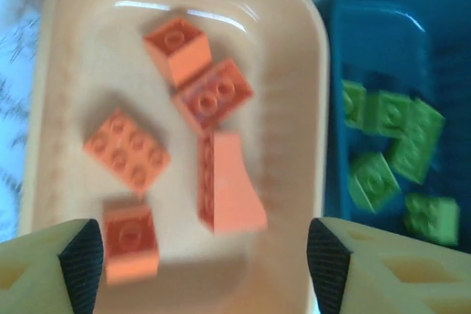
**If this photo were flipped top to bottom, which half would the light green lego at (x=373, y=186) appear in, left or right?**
Right

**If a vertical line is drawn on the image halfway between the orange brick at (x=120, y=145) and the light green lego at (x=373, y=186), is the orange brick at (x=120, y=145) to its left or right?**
Left

